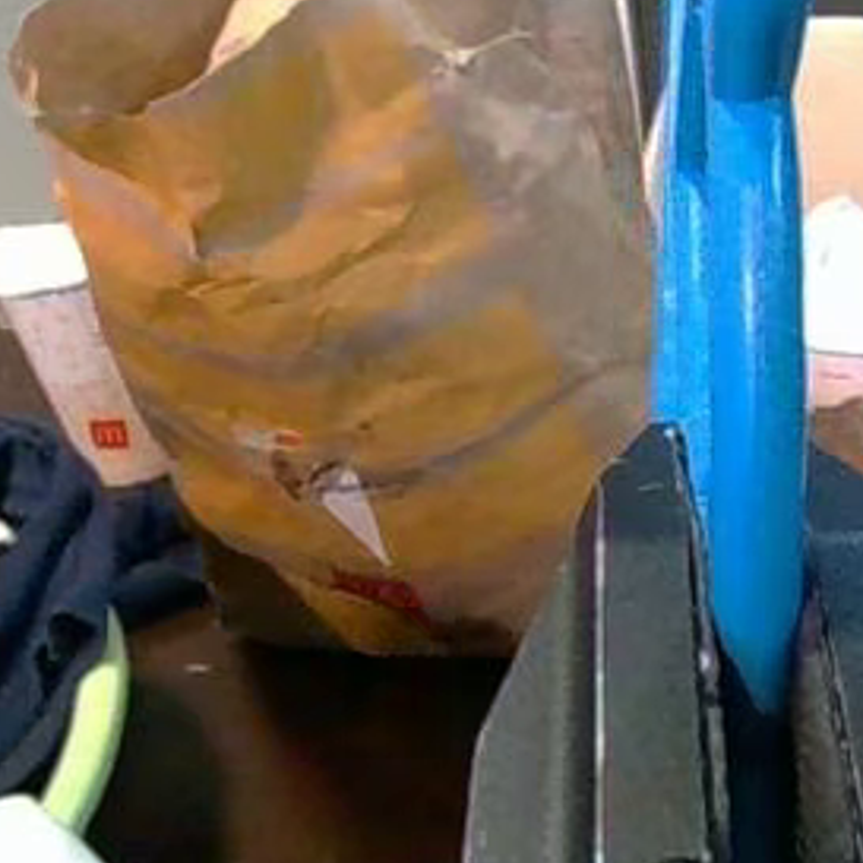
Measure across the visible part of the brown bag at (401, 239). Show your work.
True size ≈ 18.2 cm
Endpoints: (112, 343), (636, 155)
Size in pixels = sqrt((636 - 112)^2 + (343 - 155)^2) = 557 px
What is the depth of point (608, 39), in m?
0.448
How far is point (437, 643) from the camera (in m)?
0.439
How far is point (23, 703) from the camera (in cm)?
37.4
